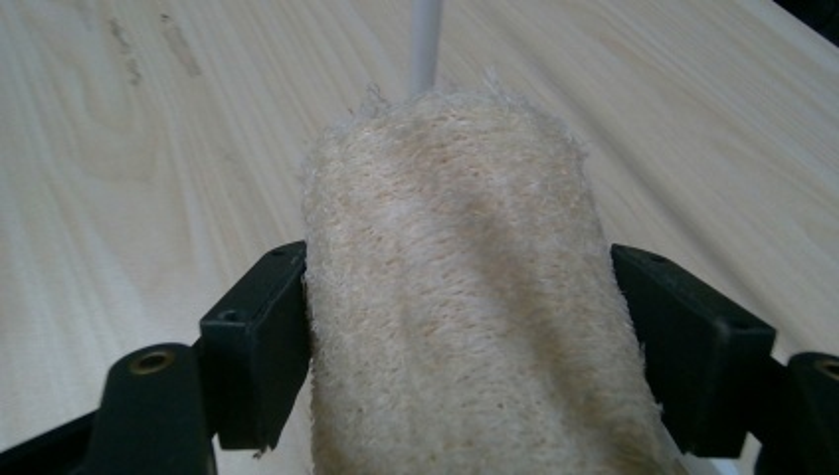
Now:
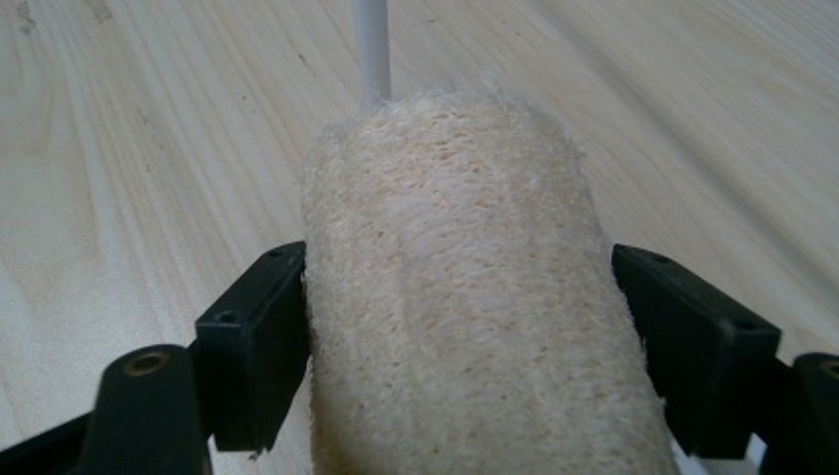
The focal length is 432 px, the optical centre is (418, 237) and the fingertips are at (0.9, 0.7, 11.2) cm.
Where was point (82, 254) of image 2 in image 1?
[181, 263]
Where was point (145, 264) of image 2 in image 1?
[229, 271]
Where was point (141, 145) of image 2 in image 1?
[224, 177]
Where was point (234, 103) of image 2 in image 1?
[297, 146]
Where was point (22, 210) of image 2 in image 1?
[135, 226]
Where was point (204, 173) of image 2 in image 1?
[274, 201]
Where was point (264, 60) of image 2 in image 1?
[320, 111]
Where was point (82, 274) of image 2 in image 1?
[181, 278]
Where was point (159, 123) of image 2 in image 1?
[238, 160]
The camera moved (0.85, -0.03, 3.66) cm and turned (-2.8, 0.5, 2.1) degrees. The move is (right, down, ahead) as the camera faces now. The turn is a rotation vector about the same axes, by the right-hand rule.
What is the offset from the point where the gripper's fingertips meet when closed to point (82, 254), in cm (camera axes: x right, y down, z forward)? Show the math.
Match in image 1: (181, 263)
Lens distortion: small
Without the rotation = (181, 263) rotated by (2.8, -0.5, -2.1) degrees = (177, 251)
Parallax in x = 177 − 82 = 95 px
Pixels from centre = 177 − 418 = -241 px
Depth = (focal length × move right − pixels from centre × move ahead) / parallax = (432 × 0.85 − (-241) × 3.66) / 95 = (367.2 − (-882.06)) / 95 = 1249.26 / 95 = 13.2 cm
Right of the camera = (x − centre x) × depth / focal length = (82 − 418) × 13.2 / 432 = -10.3 cm
Down from the camera = (y − centre y) × depth / focal length = (254 − 237) × 13.2 / 432 = 0.5 cm
From the fingertips = (right, down, depth) − fingertips = (-10.3, 0.5, 13.2) − (0.9, 0.7, 11.2) = (-11.2, -0.2, 2.0) cm
Between the fingers? no
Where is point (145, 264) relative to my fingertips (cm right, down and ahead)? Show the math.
Match in image 1: (229, 271)
Lens distortion: small
Without the rotation = (229, 271) rotated by (2.8, -0.5, -2.1) degrees = (226, 257)
Parallax in x = 226 − 145 = 81 px
Pixels from centre = 226 − 418 = -192 px
Depth = (focal length × move right − pixels from centre × move ahead) / parallax = (432 × 0.85 − (-192) × 3.66) / 81 = (367.2 − (-702.72)) / 81 = 1069.92 / 81 = 13.2 cm
Right of the camera = (x − centre x) × depth / focal length = (145 − 418) × 13.2 / 432 = -8.3 cm
Down from the camera = (y − centre y) × depth / focal length = (264 − 237) × 13.2 / 432 = 0.8 cm
From the fingertips = (right, down, depth) − fingertips = (-8.3, 0.8, 13.2) − (0.9, 0.7, 11.2) = (-9.2, 0.1, 2.0) cm
Between the fingers? no
